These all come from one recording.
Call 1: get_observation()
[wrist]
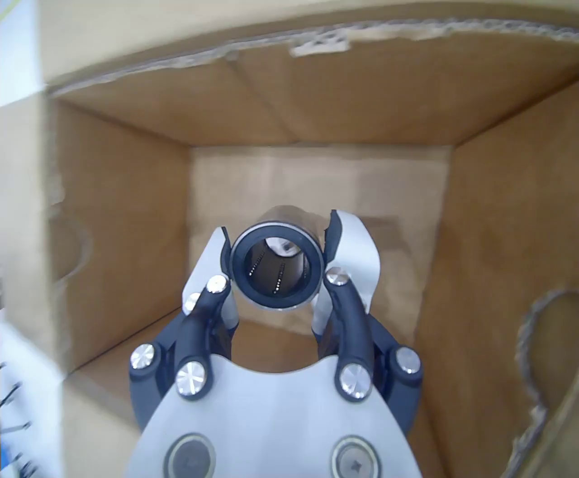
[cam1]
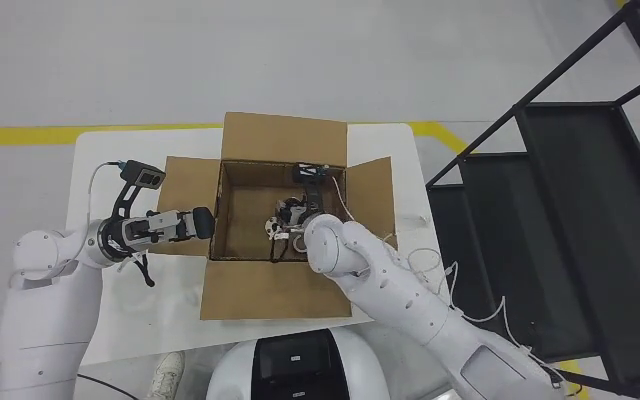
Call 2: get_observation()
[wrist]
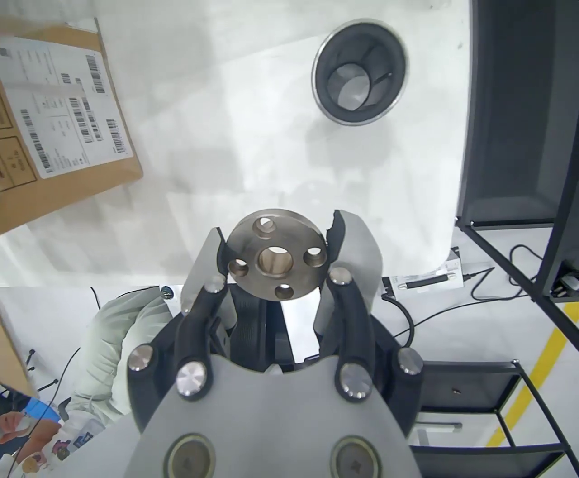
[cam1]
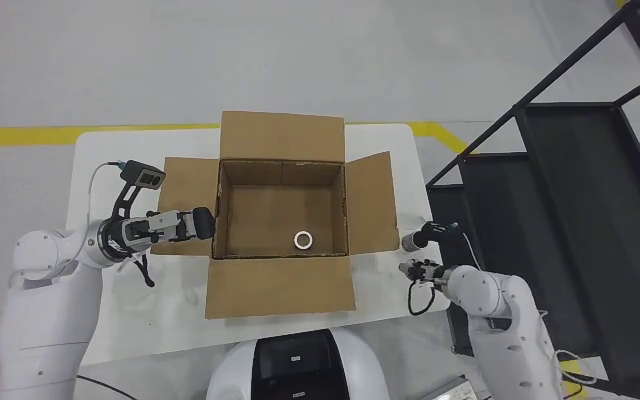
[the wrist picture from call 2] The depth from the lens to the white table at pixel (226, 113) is 20cm.
